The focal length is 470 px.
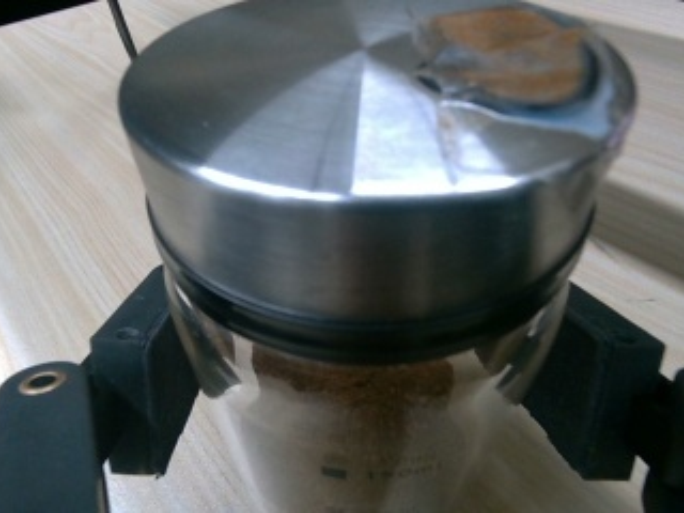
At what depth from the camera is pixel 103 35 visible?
386 millimetres

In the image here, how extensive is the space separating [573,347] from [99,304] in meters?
0.17

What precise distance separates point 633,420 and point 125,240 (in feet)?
0.67

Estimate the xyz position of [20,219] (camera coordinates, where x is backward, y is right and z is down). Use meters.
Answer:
(-0.219, -0.161, -0.019)

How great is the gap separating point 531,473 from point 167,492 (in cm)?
10.0

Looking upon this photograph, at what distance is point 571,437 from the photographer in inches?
3.09

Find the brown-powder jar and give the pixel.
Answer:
(358, 426)

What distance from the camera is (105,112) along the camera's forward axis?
0.29 m

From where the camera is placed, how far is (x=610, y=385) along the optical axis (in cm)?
7.2

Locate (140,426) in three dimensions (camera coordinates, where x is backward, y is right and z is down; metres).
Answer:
(-0.068, -0.031, 0.026)

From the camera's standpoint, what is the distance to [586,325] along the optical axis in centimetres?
7.4

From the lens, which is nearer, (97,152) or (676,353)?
(676,353)

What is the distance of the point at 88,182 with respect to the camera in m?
0.24

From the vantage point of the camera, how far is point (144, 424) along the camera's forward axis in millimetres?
68

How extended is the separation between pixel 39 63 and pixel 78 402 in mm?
396

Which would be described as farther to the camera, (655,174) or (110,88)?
(110,88)

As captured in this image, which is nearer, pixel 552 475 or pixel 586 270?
pixel 552 475

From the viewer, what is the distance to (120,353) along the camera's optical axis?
66mm
